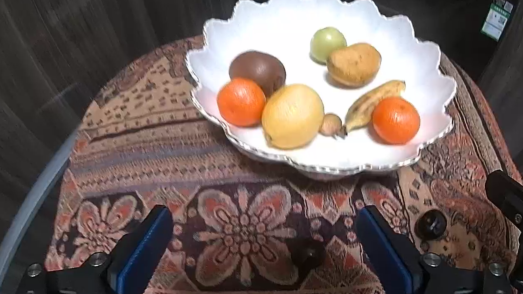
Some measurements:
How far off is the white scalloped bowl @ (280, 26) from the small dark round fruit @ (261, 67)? 11.1 centimetres or so.
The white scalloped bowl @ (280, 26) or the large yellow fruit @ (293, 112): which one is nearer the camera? The large yellow fruit, I think.
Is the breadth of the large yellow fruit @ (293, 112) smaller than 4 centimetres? no
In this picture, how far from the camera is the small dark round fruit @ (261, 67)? Somewhere near 25.0 centimetres.
